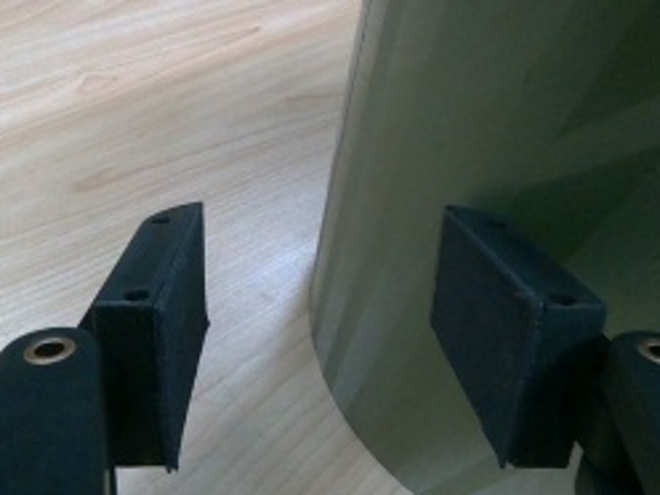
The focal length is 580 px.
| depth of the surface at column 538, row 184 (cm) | 9 |
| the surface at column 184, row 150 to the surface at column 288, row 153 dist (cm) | 5 |
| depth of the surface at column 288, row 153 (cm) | 27 |
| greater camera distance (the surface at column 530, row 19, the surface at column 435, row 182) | surface at column 435, row 182 |
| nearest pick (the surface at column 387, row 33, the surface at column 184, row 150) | surface at column 387, row 33 |
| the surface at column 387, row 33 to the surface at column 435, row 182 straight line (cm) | 3 |
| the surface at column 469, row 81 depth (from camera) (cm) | 9 |
